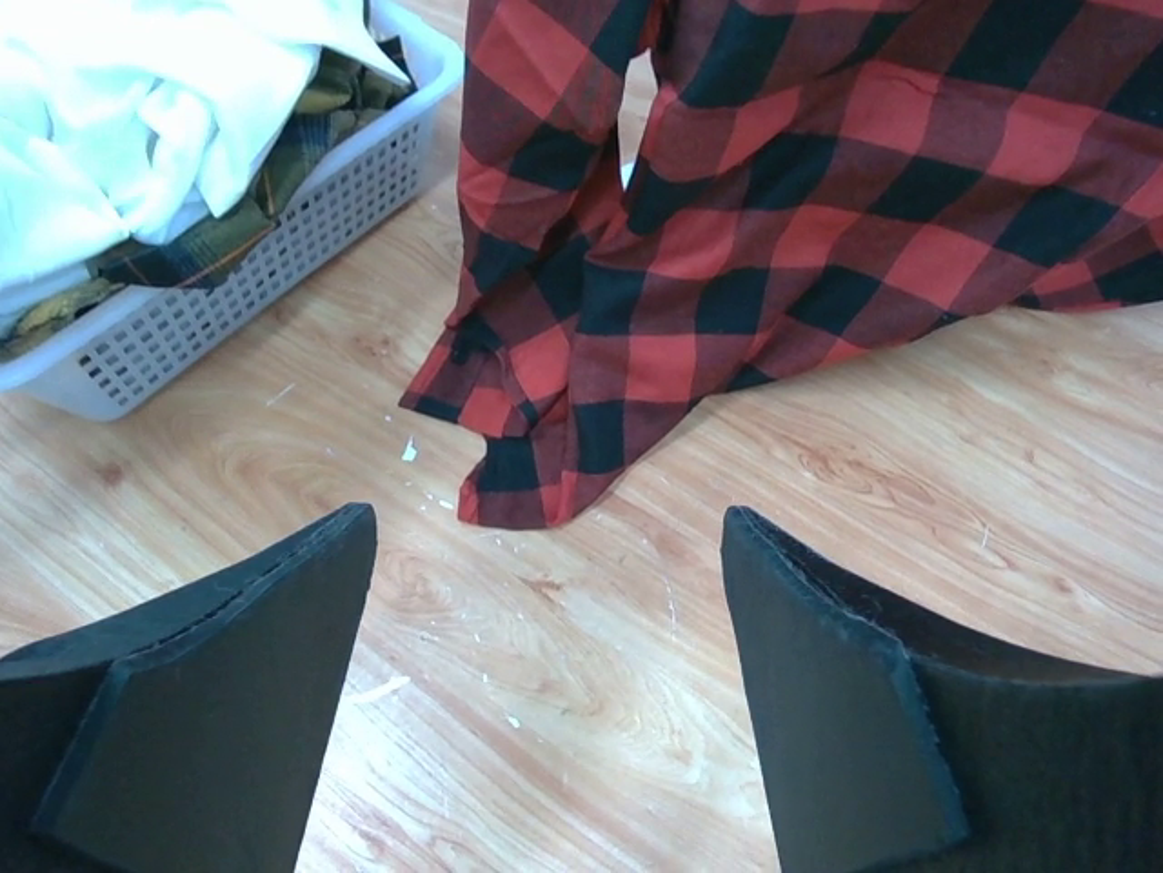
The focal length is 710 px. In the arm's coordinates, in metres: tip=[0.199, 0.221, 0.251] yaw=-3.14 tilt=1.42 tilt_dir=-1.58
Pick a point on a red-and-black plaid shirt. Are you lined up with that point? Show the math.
Red-and-black plaid shirt: at (865, 173)
Spot straight below the gripper: (546, 721)
Error right in the image: about 0.154 m
Error up in the image: about 0.232 m
Image right, in the arm's axes = (cos(yaw), sin(yaw)) = (cos(-3.14), sin(-3.14)) = (-1.000, -0.002)
Image up, in the arm's axes = (-sin(yaw), cos(yaw)) = (0.002, -1.000)
Move = error right * image right + error up * image up = 0.154 * (-1.000, -0.002) + 0.232 * (0.002, -1.000) = (-0.154, -0.232) m
Goal = tip + move = (0.199, 0.221) + (-0.154, -0.232) = (0.045, -0.011) m
Distance to move = sqrt((-0.154)^2 + (-0.232)^2) = 0.278 m
Lined up (within 0.02 m)? 0.278 >= 0.02, so no
